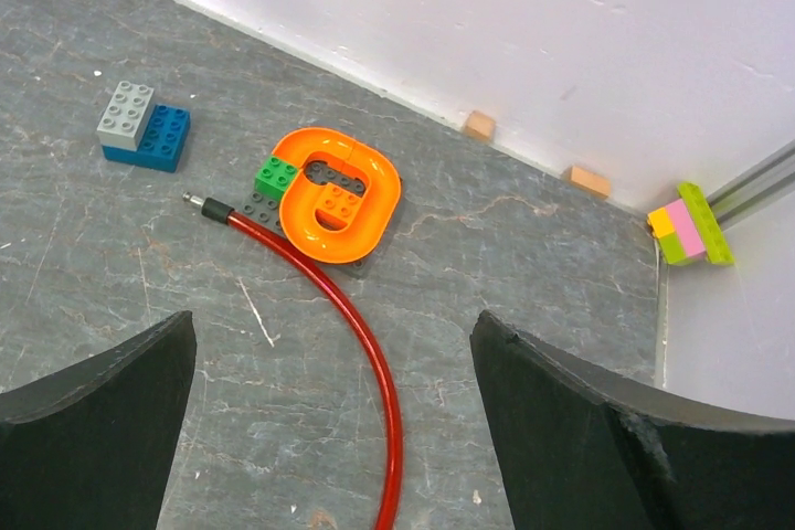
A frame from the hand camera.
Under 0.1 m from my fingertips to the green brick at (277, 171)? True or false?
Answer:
False.
